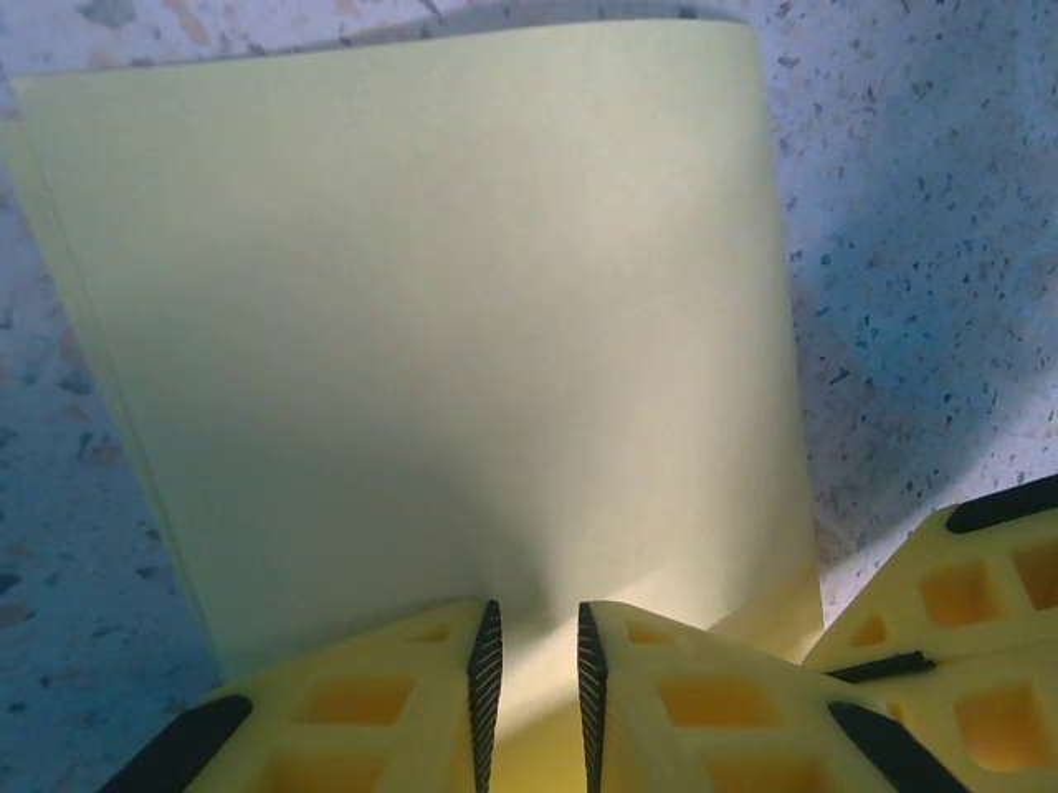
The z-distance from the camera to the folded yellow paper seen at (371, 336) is 3.1in.
